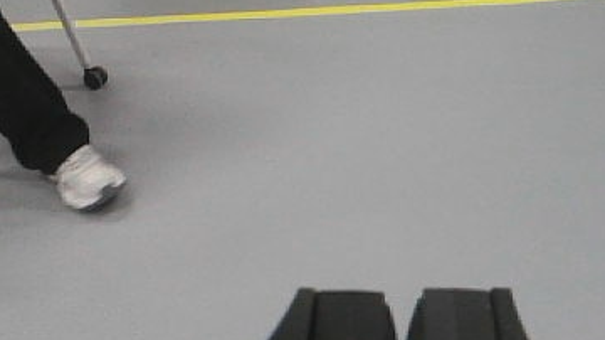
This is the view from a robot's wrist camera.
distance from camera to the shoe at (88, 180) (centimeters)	168.6
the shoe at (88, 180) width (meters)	0.111
